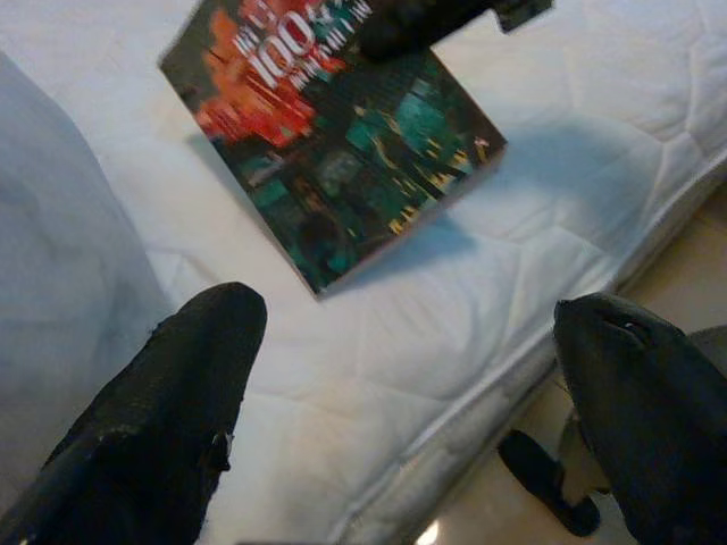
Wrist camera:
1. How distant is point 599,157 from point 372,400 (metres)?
0.273 m
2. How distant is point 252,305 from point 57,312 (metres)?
0.095 m
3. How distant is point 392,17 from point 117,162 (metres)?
0.244 m
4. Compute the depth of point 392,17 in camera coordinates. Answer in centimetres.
24.3 cm
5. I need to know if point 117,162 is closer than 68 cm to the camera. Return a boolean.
True
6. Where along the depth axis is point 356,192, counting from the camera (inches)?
10.8 in
